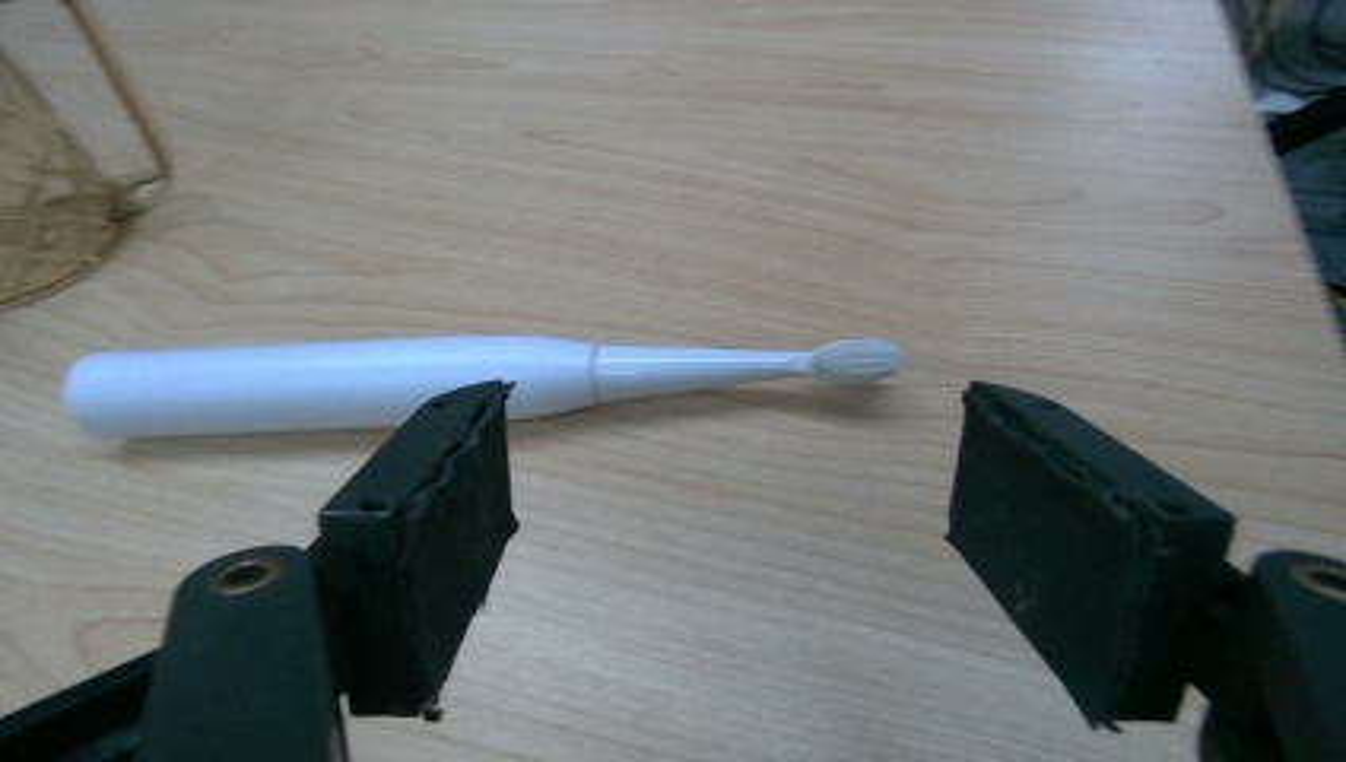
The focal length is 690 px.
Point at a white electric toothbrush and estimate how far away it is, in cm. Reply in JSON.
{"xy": [334, 385], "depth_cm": 18.9}
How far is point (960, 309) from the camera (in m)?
0.210
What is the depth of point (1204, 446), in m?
0.174
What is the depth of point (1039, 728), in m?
0.139
